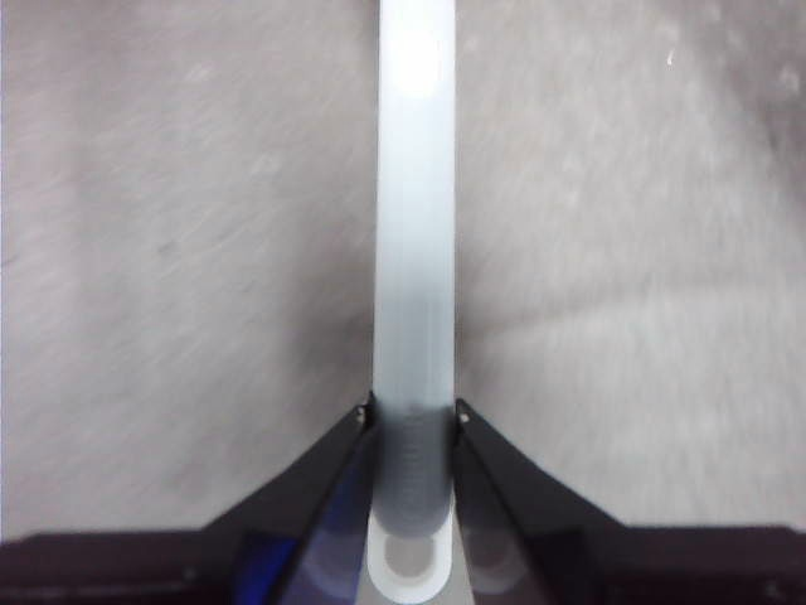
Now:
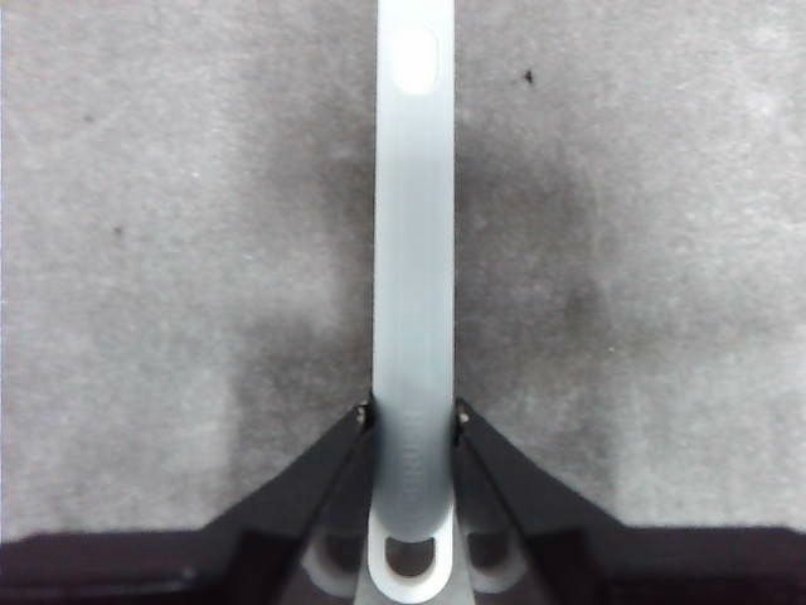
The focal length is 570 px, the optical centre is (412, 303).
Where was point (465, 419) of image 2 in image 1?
on the gripper
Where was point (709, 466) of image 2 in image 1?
[572, 379]
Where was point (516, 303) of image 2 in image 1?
[464, 308]
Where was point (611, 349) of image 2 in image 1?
[515, 326]
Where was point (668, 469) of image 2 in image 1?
[551, 382]
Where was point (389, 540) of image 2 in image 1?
moved
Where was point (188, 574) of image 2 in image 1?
on the gripper
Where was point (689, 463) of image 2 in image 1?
[561, 378]
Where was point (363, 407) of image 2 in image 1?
on the gripper
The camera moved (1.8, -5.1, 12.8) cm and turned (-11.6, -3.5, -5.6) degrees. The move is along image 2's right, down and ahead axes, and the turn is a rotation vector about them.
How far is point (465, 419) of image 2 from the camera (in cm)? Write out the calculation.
Match in image 1: it moves with the camera, so can't triangulate
Depth: about 11.8 cm
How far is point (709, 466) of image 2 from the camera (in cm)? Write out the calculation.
Match in image 1: (572, 379)
Lens distortion: small
Corrected for the turn = (572, 379) rotated by (11.6, 3.5, 5.6) degrees = (606, 281)
Parallax in y = 281 - 466 = -185 px
Pixels from centre = 281 - 303 = -22 px
Depth = (focal length * move down - pixels from centre * move ahead) / parallax = (570 * (-5.1) - (-22) * 12.8) / (-185) = (-2907 - (-281.6)) / (-185) = -2625.4 / (-185) = 14.2 cm
